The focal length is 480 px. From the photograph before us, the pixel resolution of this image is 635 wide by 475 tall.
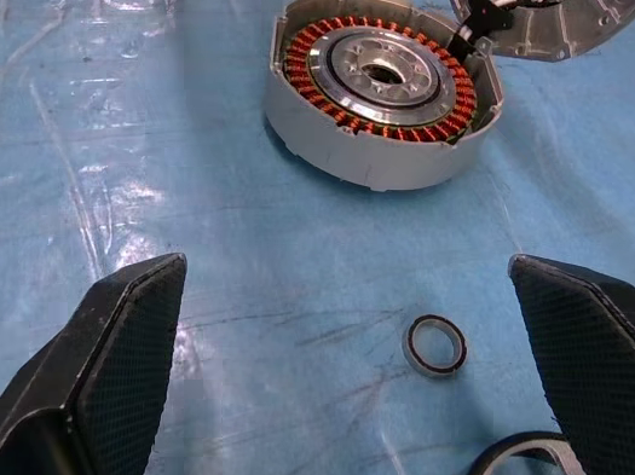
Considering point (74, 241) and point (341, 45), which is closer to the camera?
point (74, 241)

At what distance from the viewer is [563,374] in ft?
0.285

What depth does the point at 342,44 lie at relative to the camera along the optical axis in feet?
0.611

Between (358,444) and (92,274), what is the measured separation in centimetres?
9.2

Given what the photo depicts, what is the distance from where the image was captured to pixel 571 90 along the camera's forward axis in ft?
0.841

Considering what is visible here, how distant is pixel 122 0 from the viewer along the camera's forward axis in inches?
8.74

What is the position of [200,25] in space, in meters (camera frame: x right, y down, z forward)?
(-0.056, -0.101, 0.222)

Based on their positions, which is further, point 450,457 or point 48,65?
point 48,65

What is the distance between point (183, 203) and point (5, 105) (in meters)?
0.081

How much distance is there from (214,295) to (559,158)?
170 mm

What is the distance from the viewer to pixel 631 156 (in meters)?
0.235

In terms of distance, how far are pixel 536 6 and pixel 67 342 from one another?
0.628ft

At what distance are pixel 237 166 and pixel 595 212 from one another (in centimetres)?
15.2

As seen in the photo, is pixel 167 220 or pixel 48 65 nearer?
pixel 167 220

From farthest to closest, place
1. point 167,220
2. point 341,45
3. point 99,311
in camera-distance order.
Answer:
1. point 341,45
2. point 167,220
3. point 99,311

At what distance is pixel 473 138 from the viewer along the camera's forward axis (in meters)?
0.166

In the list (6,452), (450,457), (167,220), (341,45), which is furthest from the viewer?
(341,45)

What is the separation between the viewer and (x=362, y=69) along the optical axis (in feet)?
0.616

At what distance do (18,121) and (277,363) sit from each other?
5.14 inches

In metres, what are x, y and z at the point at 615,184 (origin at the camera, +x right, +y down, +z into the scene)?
(0.135, -0.024, 0.220)

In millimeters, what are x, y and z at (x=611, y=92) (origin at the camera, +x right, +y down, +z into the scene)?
(160, -79, 263)

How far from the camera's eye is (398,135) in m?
0.168

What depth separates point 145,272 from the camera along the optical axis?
86 mm
